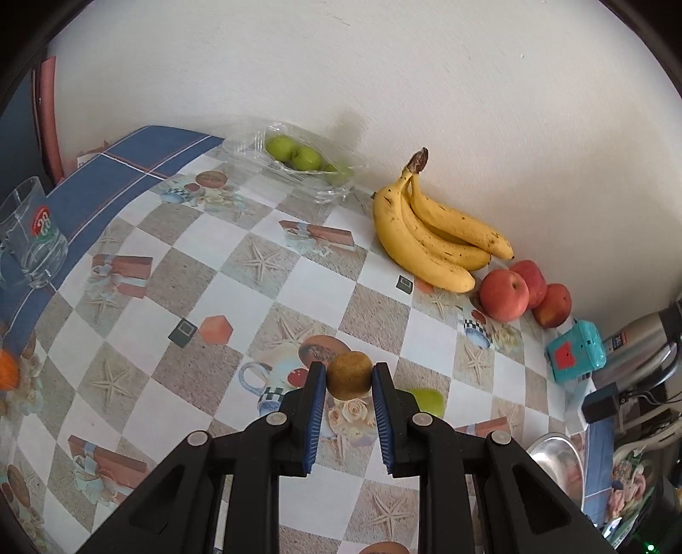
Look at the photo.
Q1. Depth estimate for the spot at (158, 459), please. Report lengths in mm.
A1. 138 millimeters

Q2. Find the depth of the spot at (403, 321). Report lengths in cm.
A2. 27.5 centimeters

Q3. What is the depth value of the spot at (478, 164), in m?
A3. 0.316 meters

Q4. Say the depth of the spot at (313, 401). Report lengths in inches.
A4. 3.3 inches

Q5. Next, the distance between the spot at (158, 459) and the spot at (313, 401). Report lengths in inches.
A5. 6.8 inches

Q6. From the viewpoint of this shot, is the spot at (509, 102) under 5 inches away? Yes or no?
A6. no

